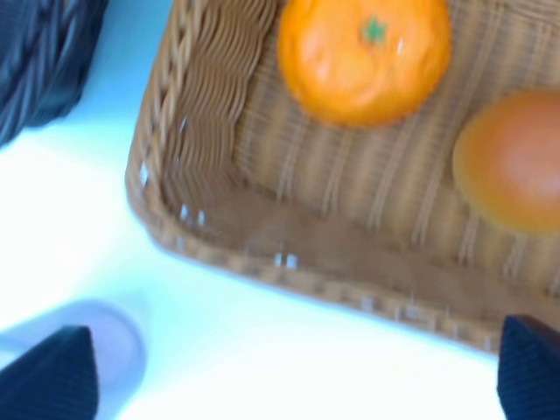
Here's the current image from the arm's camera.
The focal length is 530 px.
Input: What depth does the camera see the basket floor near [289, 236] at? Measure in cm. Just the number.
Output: 25.5
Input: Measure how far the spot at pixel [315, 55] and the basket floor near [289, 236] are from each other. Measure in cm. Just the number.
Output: 8.5
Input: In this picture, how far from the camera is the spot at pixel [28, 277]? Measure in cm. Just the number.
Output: 28.4
